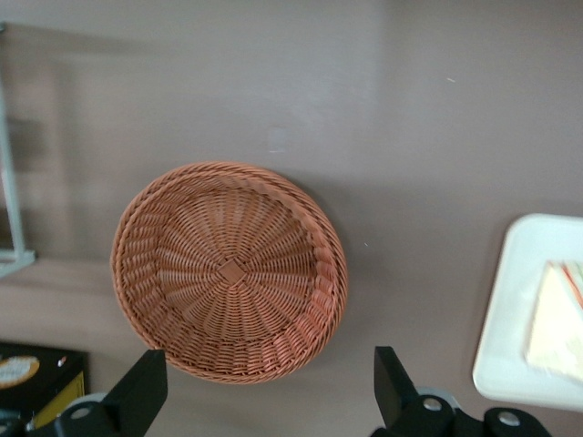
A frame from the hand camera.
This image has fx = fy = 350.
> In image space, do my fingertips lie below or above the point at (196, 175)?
below
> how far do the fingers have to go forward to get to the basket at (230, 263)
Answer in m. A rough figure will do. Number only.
0.31
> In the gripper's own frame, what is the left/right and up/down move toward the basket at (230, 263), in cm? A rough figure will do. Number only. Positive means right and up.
-7, -5
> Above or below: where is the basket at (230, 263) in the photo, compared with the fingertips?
above
